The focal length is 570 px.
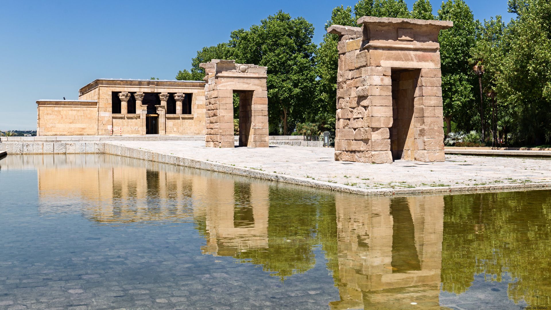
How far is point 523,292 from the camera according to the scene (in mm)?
4355

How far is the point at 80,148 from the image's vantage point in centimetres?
3412

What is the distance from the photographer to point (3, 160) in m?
26.7

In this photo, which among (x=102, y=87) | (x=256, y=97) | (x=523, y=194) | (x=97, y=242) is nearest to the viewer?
(x=97, y=242)

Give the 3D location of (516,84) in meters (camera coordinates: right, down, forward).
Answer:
(13.82, -4.05, 32.56)

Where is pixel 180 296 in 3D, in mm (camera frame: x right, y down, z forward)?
(-733, 1083, 4355)

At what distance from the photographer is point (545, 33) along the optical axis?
104 feet

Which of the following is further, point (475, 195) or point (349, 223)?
point (475, 195)

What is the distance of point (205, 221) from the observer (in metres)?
7.88

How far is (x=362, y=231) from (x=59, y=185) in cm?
901

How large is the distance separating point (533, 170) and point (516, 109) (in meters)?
29.3

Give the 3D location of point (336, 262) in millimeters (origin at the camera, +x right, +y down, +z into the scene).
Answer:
(582, 1023, 5387)

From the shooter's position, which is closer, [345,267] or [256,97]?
[345,267]

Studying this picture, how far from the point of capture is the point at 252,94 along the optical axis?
3031cm

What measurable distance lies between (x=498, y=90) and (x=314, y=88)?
18.0 metres

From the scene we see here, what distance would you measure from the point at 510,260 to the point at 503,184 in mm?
6226

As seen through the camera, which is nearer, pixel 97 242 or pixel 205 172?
pixel 97 242

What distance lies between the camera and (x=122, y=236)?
674cm

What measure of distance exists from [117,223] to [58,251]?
186 centimetres

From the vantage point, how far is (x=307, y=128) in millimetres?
51062

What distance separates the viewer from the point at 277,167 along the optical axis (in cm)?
1584

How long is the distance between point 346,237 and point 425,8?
4118cm

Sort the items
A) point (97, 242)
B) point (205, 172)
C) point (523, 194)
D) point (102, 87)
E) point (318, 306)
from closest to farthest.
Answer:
point (318, 306)
point (97, 242)
point (523, 194)
point (205, 172)
point (102, 87)
